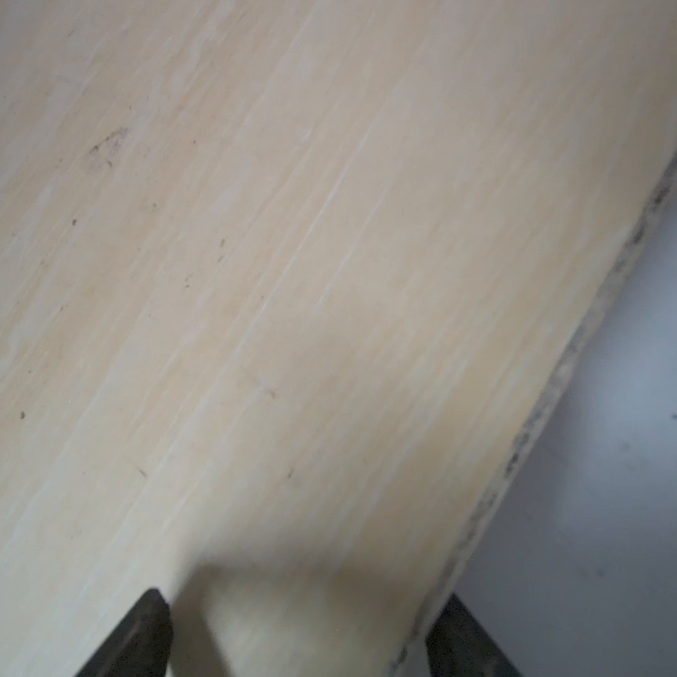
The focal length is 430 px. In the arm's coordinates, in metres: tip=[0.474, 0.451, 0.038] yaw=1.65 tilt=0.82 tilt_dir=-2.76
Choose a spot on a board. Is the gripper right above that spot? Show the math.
Board: at (169, 308)
Where the gripper would land: (301, 611)
Error right in the image ~ -0.034 m
Error up in the image ~ 0.068 m
Image right, in the arm's axes = (cos(yaw), sin(yaw)) = (cos(1.65), sin(1.65)) = (-0.079, 0.997)
Image up, in the arm's axes = (-sin(yaw), cos(yaw)) = (-0.997, -0.079)
Move = error right * image right + error up * image up = -0.034 * (-0.079, 0.997) + 0.068 * (-0.997, -0.079) = (-0.065, -0.039) m
Target = tip + move = (0.474, 0.451) + (-0.065, -0.039) = (0.409, 0.412) m
Distance to move = sqrt((-0.065)**2 + (-0.039)**2) = 0.076 m
Lined up (within 0.02 m)? 0.076 >= 0.02, so no
